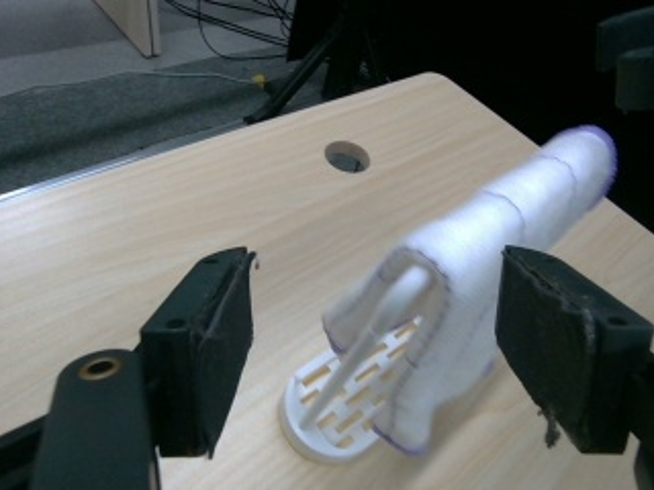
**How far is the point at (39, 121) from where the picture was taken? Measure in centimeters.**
124.5 centimeters

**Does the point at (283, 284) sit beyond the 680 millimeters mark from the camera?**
No

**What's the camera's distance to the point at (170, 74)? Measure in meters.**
1.504 meters

